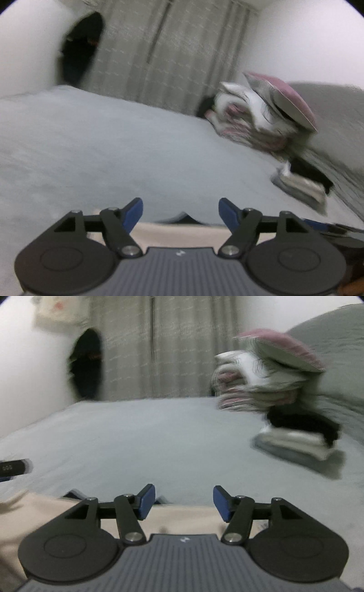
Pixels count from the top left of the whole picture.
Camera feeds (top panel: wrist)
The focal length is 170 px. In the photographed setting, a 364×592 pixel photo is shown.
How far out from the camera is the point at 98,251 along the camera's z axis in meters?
0.055

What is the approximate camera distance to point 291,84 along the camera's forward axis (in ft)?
3.697

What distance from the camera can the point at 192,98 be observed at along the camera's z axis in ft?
7.551

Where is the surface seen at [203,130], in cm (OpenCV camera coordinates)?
(14.4, -18.3, 104.3)

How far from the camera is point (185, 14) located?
1770mm

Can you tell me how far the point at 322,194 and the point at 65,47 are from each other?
2.682m

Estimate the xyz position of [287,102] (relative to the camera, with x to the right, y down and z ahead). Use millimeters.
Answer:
(576, -304, 745)

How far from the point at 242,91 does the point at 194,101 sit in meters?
1.313

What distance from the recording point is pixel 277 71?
1419 mm

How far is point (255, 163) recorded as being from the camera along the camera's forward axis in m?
0.690

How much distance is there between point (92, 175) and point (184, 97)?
220.5 cm

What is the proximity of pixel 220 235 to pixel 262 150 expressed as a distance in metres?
0.920

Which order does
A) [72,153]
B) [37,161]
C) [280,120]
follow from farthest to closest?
[280,120], [72,153], [37,161]

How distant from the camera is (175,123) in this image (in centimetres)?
100.1

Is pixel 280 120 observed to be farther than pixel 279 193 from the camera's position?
Yes

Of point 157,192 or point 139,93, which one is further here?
point 139,93

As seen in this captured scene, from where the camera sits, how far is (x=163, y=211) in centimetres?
25.8
